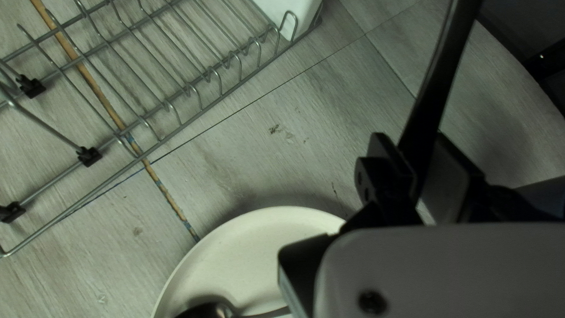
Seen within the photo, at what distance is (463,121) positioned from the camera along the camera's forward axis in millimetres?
396

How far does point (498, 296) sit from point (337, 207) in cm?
27.8

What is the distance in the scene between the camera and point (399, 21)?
0.41 metres

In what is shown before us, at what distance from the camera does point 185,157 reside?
325mm

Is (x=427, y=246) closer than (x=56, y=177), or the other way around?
(x=427, y=246)

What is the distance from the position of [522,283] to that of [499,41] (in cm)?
50.4

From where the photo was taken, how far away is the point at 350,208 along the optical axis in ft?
1.13

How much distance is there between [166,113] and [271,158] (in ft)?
0.39

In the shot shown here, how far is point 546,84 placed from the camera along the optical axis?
443 millimetres

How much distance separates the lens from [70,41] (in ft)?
1.06

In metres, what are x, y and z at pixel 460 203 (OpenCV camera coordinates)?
(0.072, 0.018, 0.124)

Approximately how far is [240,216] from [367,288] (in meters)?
0.24

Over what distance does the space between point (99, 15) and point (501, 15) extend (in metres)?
0.52

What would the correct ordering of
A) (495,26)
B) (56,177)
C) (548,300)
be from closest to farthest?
(548,300), (56,177), (495,26)

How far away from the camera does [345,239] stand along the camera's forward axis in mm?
83

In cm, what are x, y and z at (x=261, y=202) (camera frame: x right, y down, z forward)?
(-1.8, 4.7, 32.8)

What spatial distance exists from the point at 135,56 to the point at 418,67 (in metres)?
0.34

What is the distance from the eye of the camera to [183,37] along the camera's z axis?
1.149ft

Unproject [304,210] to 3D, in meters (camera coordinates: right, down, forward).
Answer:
(0.026, 0.053, 0.313)

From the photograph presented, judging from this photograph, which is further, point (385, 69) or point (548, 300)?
point (385, 69)

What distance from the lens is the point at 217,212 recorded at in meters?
0.32

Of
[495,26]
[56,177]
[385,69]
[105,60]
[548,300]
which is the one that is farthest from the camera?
[495,26]

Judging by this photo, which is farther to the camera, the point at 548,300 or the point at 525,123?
the point at 525,123
